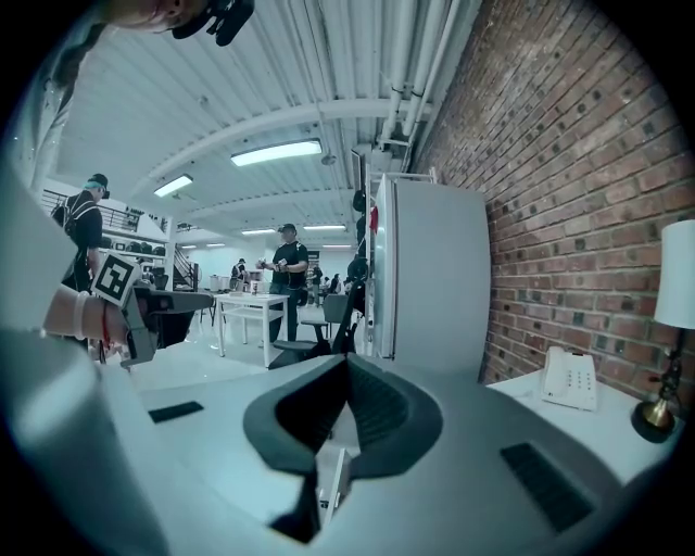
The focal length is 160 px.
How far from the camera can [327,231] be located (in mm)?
4045

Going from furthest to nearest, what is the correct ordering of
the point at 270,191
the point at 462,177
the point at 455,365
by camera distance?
the point at 270,191, the point at 462,177, the point at 455,365

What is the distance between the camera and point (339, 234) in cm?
408.1

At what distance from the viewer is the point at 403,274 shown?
66.3cm

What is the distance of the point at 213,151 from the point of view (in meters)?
1.666

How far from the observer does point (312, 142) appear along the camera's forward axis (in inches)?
56.86

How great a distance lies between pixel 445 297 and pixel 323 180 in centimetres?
301.4

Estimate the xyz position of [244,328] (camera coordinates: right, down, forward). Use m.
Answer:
(-1.478, 0.778, 2.105)

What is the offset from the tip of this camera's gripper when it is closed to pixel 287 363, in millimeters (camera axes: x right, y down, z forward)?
(-365, 503, 820)

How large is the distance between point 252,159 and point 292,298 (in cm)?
186.8

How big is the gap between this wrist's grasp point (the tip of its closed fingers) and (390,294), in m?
0.588

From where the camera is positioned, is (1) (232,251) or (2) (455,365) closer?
(2) (455,365)

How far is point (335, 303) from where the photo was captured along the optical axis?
2.111 meters

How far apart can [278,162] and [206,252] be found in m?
3.990

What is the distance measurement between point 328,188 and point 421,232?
2992 mm

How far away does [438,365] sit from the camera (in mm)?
637

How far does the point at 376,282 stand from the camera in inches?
38.40

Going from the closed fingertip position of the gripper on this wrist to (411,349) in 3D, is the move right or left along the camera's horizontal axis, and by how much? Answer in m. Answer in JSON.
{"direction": "right", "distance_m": 0.289}

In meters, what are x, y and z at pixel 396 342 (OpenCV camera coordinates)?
(0.217, 0.289, 0.655)

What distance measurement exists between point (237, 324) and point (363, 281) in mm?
3230

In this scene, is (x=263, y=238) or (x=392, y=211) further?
(x=263, y=238)

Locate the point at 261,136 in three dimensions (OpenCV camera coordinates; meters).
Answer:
(-1.114, -1.825, 1.611)

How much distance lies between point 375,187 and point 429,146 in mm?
844

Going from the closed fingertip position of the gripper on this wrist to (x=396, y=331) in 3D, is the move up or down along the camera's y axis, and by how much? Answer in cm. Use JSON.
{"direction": "down", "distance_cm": 18.7}

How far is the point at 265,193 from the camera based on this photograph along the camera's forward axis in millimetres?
3140

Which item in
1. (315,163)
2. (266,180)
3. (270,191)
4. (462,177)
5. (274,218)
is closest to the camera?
(462,177)

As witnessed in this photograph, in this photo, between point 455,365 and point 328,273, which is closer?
point 455,365
